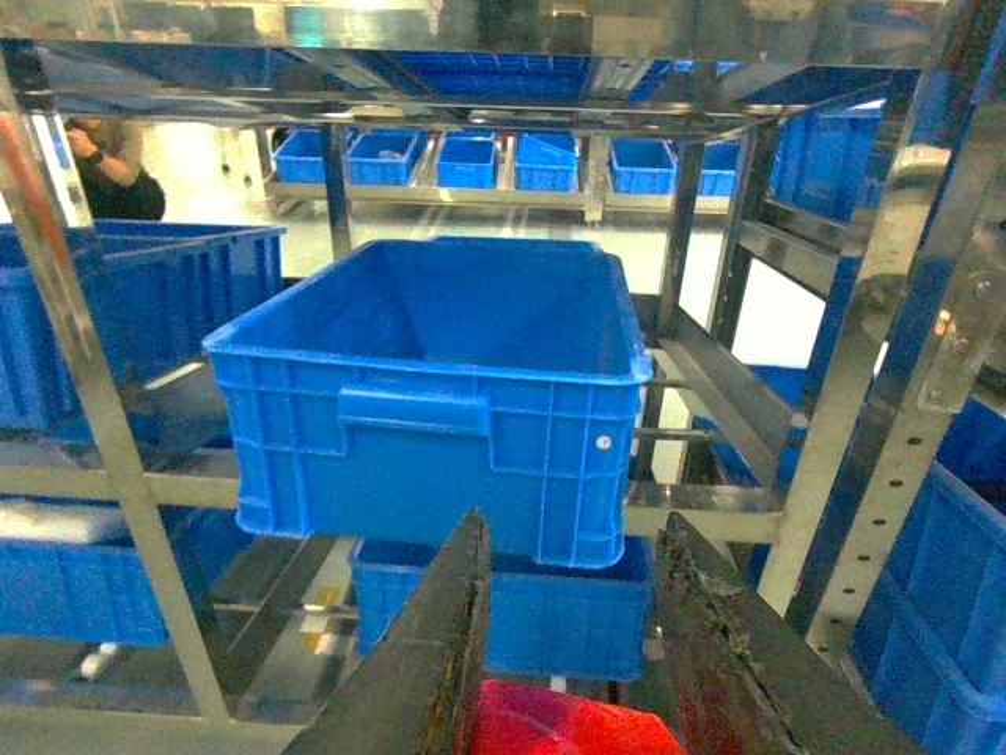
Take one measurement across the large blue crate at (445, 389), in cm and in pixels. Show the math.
Real size ≈ 30.7 cm
Endpoints: (213, 364), (637, 411)
Size in pixels = sqrt((637 - 213)^2 + (411 - 364)^2) = 427 px
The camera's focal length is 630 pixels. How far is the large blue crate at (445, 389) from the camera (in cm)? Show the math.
Depth = focal length * real size / size in pixels = 630 * 30.7 / 427 = 45.3 cm
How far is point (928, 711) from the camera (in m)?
0.678
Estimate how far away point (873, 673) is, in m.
0.793
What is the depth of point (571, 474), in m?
0.459
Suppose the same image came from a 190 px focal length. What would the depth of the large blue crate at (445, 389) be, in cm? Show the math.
Depth = focal length * real size / size in pixels = 190 * 30.7 / 427 = 13.7 cm
